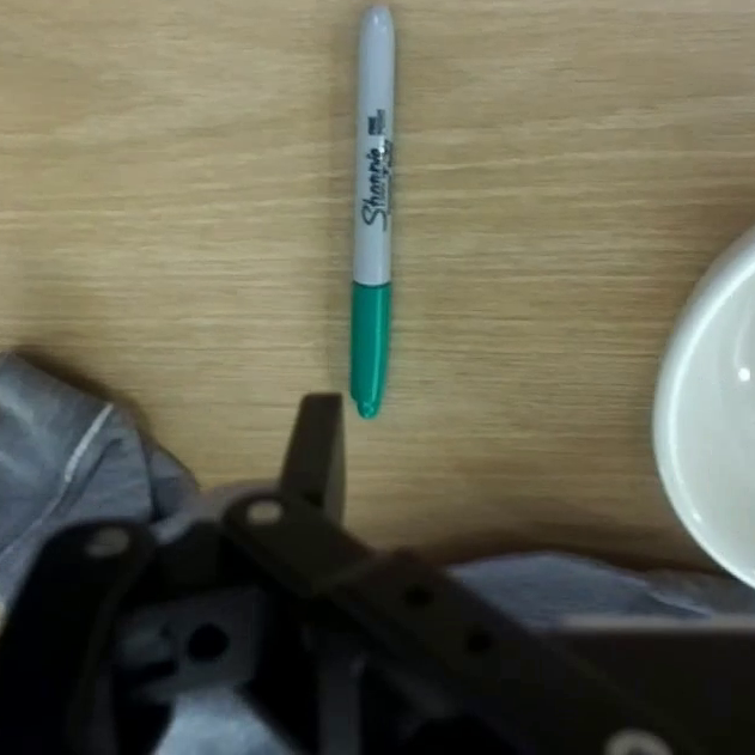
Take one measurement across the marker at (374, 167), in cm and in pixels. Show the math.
Real size ≈ 13.5 cm
Opposite edges: (368, 417), (379, 6)
Apparent size = √((379 − 368)² + (417 − 6)²) = 411 px
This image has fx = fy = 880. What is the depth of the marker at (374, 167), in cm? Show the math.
Distance from the camera = focal length × real size ÷ apparent size = 880 × 13.5 ÷ 411 = 28.9 cm
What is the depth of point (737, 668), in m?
0.090
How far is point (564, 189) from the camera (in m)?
0.279
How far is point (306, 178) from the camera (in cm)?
28.8
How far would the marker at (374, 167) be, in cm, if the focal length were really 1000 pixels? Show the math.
Distance from the camera = focal length × real size ÷ apparent size = 1000 × 13.5 ÷ 411 = 32.8 cm
